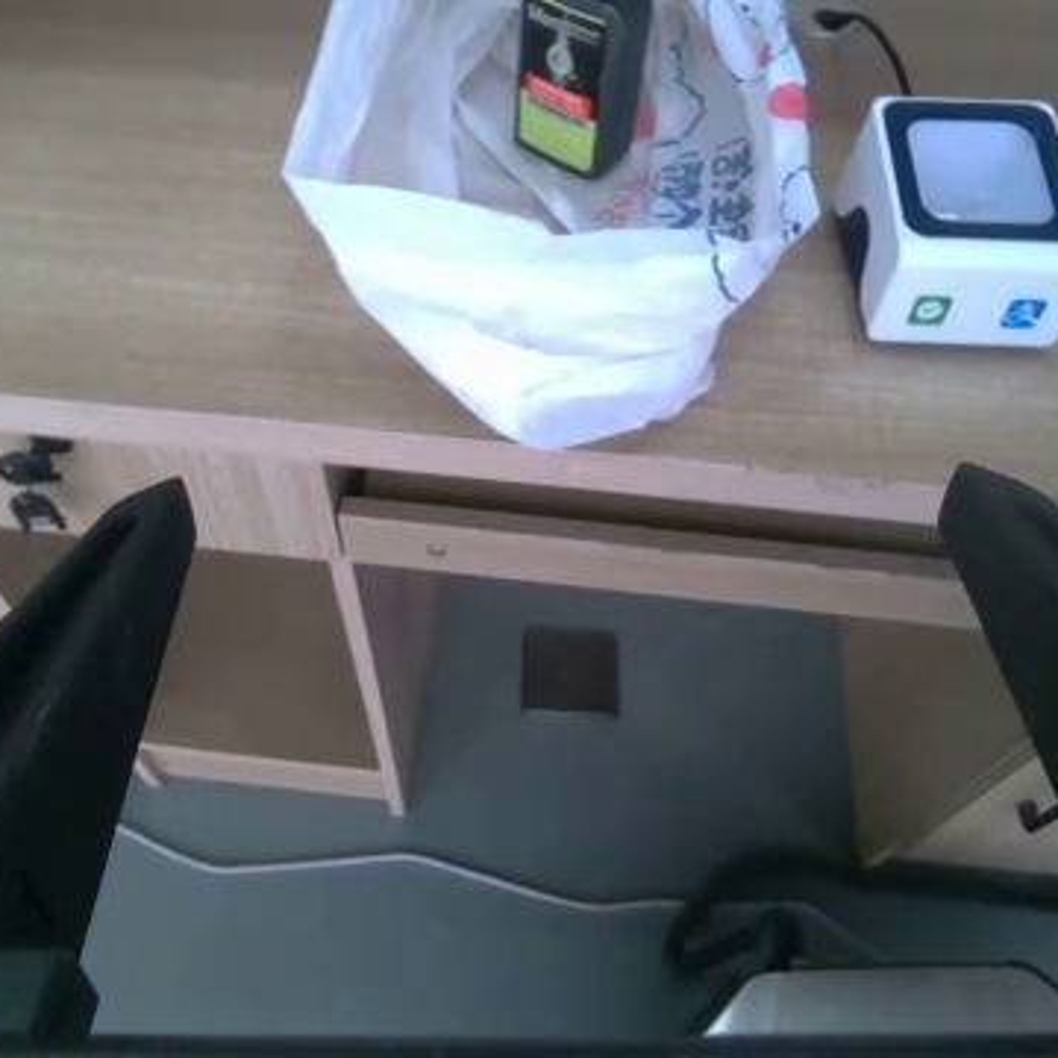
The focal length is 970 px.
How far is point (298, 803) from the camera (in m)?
1.085
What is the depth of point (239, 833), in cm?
106.9
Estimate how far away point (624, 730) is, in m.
1.128
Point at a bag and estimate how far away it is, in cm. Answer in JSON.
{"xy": [548, 280], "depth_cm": 40.5}
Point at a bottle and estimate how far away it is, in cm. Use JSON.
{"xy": [580, 69], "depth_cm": 49.7}
